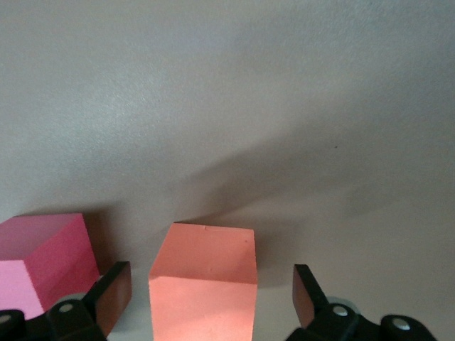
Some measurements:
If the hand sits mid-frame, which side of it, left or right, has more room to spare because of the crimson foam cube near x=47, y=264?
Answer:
right
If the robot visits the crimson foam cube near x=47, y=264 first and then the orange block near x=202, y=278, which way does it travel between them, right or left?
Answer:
right
